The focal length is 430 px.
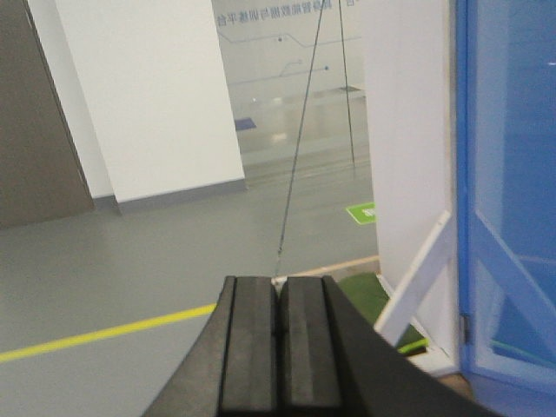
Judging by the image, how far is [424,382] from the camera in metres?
0.075

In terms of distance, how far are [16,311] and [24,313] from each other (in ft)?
0.220

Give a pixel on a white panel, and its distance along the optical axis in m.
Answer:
(408,130), 1.356 m

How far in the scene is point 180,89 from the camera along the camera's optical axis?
3.089 m

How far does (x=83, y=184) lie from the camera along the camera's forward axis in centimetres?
341.8

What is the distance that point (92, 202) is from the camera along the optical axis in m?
3.483

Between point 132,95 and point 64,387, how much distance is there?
2.020m

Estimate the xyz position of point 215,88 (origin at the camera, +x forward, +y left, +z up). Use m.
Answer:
(3.123, 0.438, 0.767)

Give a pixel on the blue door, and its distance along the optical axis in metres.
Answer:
(512, 174), 1.006 metres

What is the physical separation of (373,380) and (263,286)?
0.042 metres

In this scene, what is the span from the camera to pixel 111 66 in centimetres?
298.1

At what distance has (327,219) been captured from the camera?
2676 millimetres

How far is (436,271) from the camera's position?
1.255 meters

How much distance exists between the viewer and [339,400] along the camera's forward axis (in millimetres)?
78

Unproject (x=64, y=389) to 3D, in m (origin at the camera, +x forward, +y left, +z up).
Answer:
(1.653, 0.807, -0.749)

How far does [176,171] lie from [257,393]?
327.9cm

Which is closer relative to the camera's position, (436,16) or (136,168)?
(436,16)

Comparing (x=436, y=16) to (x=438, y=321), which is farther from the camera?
(x=438, y=321)

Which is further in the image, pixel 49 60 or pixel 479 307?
pixel 49 60
